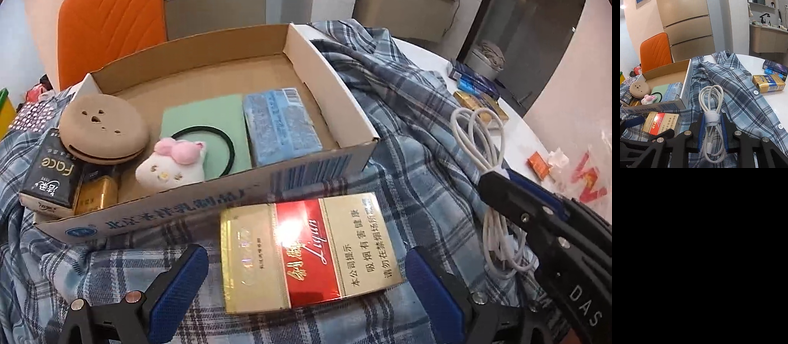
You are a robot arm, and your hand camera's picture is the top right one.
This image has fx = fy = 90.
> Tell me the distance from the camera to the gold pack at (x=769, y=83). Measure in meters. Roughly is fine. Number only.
0.18
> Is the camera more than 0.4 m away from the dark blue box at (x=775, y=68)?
No.
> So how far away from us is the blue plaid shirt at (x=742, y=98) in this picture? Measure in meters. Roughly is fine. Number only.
0.16
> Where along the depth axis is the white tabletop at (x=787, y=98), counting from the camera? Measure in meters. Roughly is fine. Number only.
0.16
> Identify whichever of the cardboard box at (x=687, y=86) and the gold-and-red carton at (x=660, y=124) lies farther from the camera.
cardboard box
